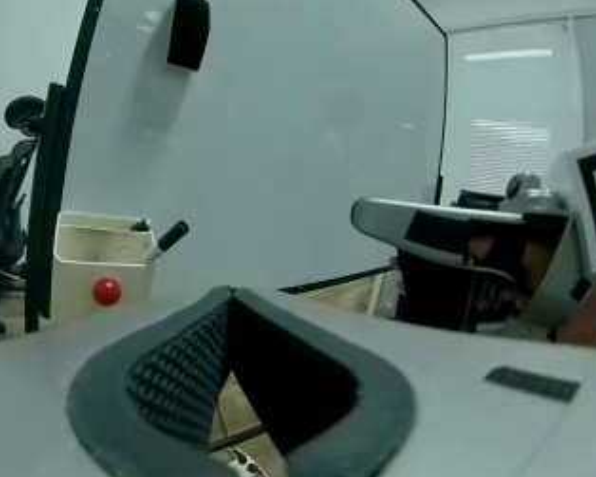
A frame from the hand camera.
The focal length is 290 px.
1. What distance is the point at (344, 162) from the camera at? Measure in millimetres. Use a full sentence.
The photo places the point at (344, 162) at a depth of 656 millimeters.
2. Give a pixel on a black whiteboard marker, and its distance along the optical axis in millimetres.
(171, 232), 303 millimeters
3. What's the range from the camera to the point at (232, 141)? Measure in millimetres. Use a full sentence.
The estimated depth of the point at (232, 141) from the camera is 438 millimeters.
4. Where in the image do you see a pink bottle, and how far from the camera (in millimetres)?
There isn't a pink bottle in this view.
